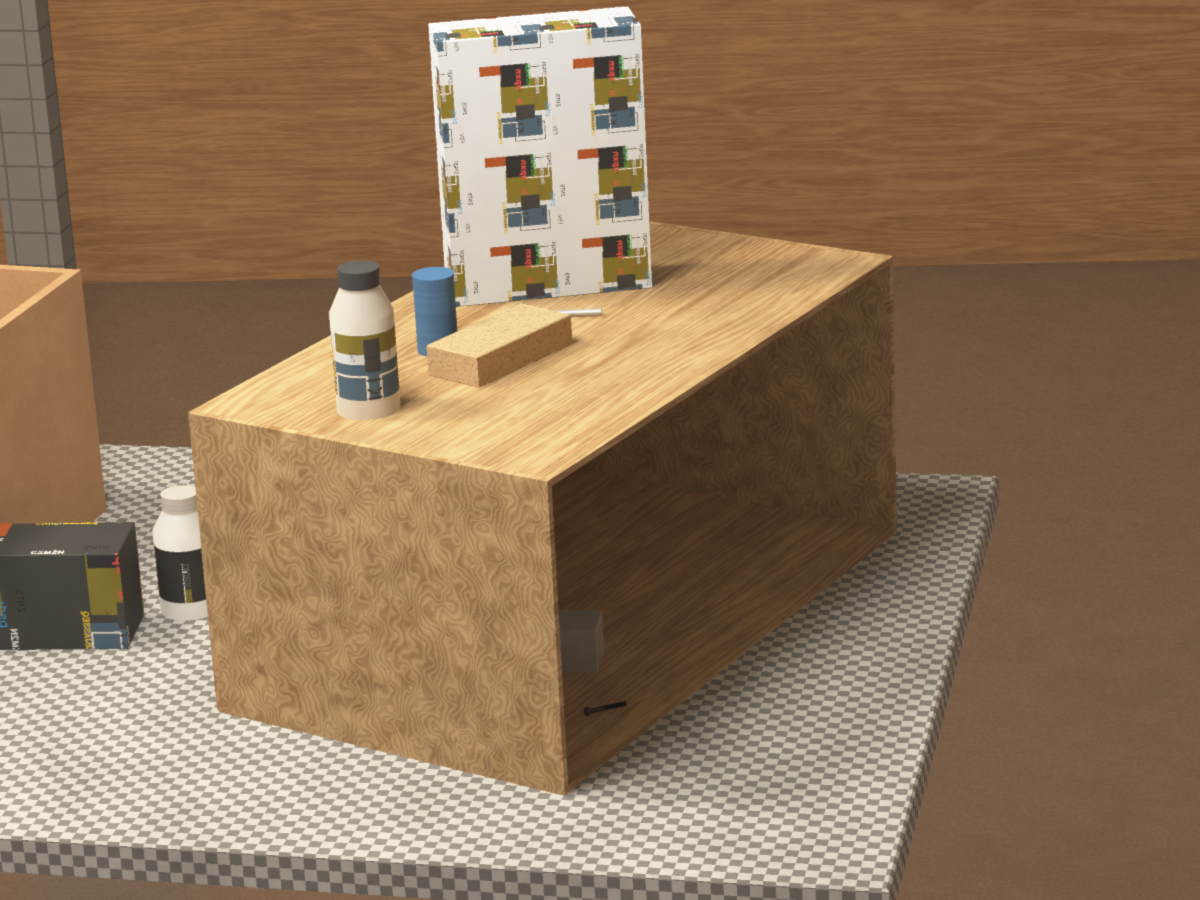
the spot at pixel (4, 423) depth estimate	2.80 m
the cube seen at (581, 639) distance to camera	2.62 m
range to the box seen at (542, 155)	2.68 m
the bottle seen at (363, 344) camera distance	2.47 m
distance camera to the spot at pixel (565, 97)	2.66 m
